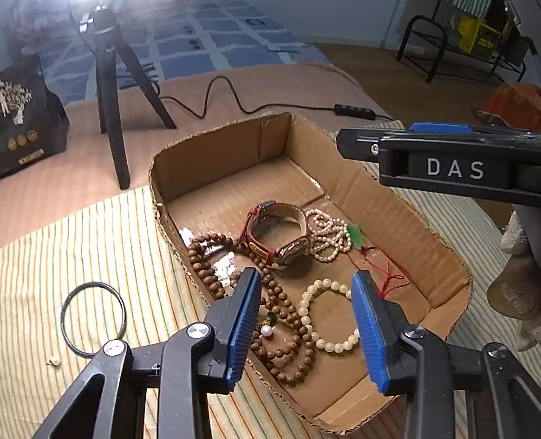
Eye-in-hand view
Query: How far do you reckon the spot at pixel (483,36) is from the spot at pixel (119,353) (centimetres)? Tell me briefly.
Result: Somewhere around 229.3 cm.
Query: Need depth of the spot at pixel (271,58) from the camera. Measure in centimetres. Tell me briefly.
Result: Depth: 56.3 cm.
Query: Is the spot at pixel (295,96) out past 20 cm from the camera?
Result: Yes.
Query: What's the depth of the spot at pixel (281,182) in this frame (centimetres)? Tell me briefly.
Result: 30.4 cm, roughly.
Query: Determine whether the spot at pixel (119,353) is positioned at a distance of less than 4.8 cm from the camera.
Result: No.
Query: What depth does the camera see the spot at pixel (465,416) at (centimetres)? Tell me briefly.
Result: Close to 16.5 cm.
